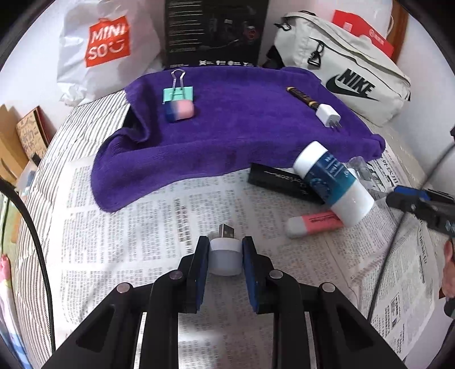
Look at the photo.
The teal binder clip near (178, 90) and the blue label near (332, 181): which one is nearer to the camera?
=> blue label
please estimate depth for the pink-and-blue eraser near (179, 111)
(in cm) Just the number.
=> 18
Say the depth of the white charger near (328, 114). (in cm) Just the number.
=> 21
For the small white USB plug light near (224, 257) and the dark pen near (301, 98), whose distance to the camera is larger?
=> dark pen
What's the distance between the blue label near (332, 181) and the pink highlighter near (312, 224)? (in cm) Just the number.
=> 4
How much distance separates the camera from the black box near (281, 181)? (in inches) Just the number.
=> 6
